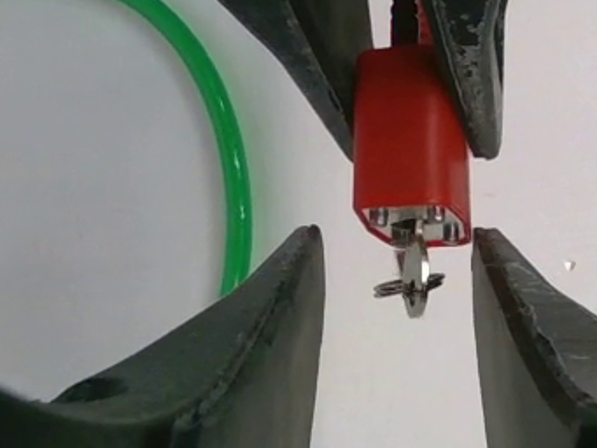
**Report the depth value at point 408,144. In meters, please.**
Approx. 0.129 metres.

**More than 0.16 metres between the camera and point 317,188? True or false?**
True.

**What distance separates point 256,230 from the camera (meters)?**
Approx. 0.361 metres.

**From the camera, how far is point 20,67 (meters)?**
Approx. 0.402 metres.

